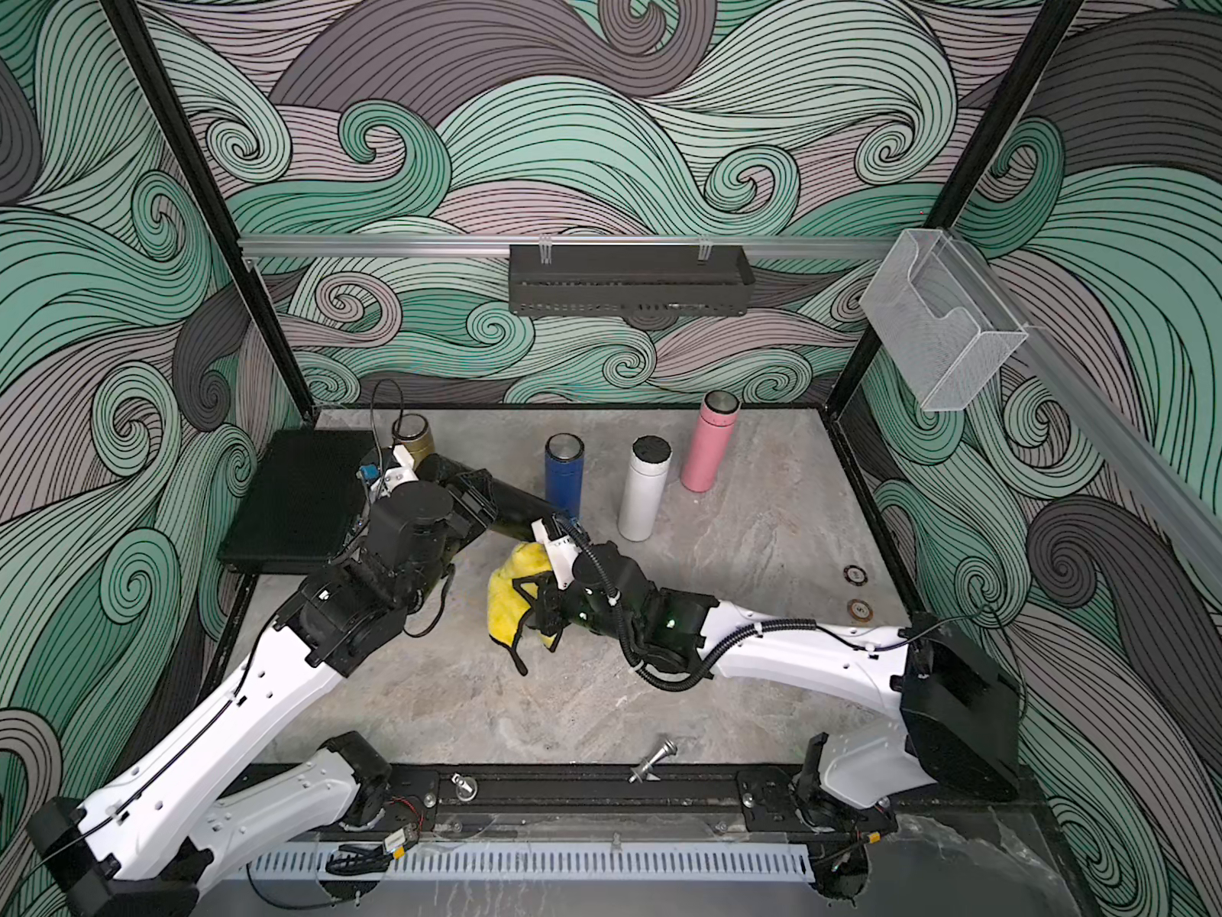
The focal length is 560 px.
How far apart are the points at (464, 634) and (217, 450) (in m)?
0.529
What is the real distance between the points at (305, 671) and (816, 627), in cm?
43.9
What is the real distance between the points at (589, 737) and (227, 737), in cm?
53.7
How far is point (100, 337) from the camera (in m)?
0.702
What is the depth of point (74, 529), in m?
0.667
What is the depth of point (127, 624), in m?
0.756
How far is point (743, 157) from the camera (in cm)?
88.1
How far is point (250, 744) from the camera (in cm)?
42.8
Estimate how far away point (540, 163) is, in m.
0.891
